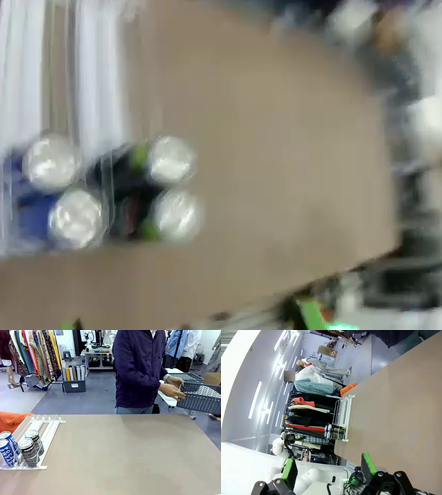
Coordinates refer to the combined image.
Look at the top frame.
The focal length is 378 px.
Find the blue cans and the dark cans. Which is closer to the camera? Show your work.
Blue cans: at (64, 195), depth ≈ 30.5 cm
Dark cans: at (172, 160), depth ≈ 37.2 cm
Depths: 30.5 < 37.2
Closer to the camera: blue cans
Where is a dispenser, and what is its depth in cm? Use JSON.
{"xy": [38, 48], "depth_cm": 43.6}
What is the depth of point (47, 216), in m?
0.300
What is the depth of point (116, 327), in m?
0.480
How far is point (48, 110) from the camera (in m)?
0.443
